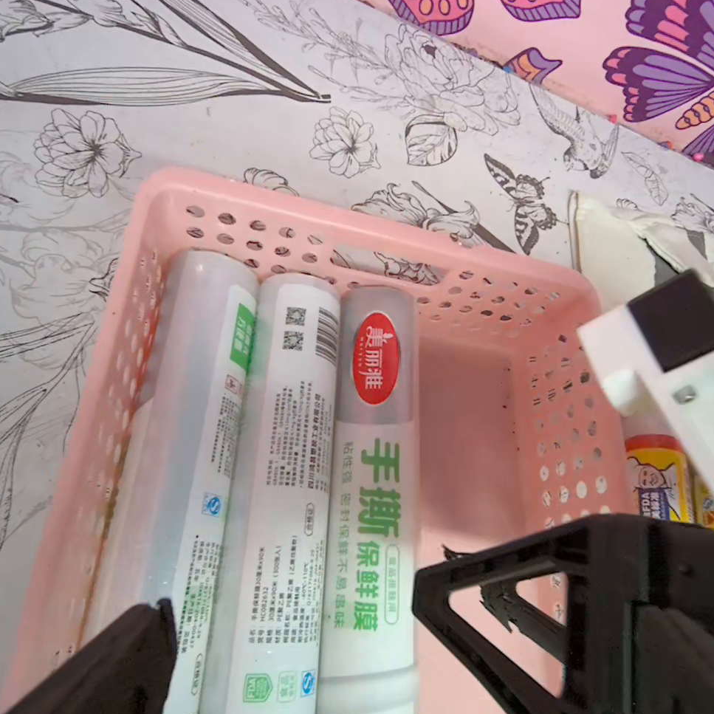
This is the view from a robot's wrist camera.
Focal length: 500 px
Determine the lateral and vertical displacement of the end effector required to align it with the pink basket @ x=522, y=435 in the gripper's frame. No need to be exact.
Right by 3 inches; down by 4 inches.
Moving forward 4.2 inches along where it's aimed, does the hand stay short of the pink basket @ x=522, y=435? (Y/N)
Y.
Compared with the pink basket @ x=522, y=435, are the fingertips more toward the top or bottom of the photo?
Bottom.
